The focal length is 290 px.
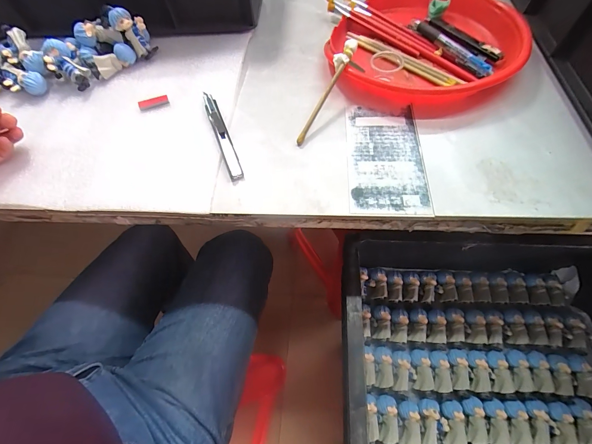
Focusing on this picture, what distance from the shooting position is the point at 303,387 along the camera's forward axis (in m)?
0.892

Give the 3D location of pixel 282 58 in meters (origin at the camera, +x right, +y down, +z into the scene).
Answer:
(-0.019, -0.236, 0.416)

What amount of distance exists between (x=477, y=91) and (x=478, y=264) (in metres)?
0.279

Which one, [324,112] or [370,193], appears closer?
[370,193]

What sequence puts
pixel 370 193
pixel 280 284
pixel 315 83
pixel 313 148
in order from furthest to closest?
pixel 280 284, pixel 315 83, pixel 313 148, pixel 370 193

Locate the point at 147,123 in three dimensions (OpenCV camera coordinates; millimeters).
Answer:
(-187, -124, 364)

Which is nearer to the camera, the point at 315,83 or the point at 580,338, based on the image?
the point at 315,83

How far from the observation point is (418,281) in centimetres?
49.0

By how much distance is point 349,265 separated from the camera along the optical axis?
0.413 m

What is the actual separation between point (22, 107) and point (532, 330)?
2.637 feet

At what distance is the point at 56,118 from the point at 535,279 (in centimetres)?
76.2

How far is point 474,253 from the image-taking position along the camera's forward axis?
0.439 m

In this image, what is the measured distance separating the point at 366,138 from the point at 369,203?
0.090m

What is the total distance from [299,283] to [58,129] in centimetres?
77.4

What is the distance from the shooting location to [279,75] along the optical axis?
399 millimetres

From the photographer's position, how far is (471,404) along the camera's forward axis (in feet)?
1.328

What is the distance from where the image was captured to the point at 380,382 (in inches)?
16.77

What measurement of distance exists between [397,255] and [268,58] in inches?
14.33

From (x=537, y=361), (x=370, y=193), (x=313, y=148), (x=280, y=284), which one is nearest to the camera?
(x=370, y=193)

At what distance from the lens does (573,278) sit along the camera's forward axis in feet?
1.547

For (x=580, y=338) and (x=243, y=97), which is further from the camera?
(x=580, y=338)

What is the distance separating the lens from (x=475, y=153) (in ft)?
1.023

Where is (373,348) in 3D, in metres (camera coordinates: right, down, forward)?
(0.121, 0.197, 0.452)
